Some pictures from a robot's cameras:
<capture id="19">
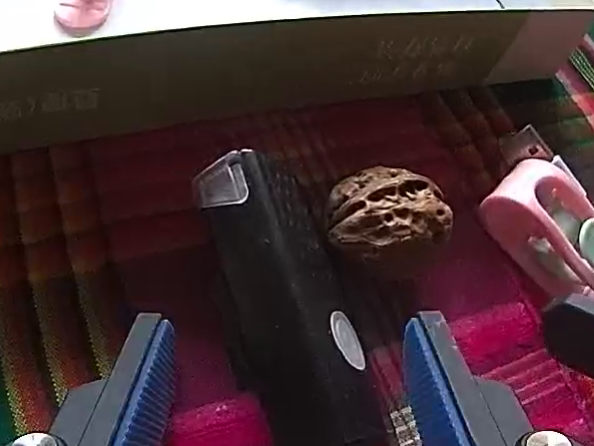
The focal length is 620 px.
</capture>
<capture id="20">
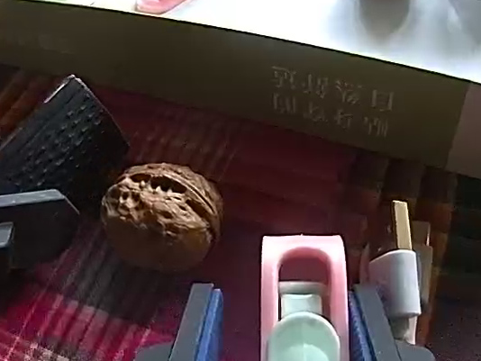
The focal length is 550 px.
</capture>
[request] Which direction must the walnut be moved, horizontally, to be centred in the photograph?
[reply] Right.
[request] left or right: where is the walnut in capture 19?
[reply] Right.
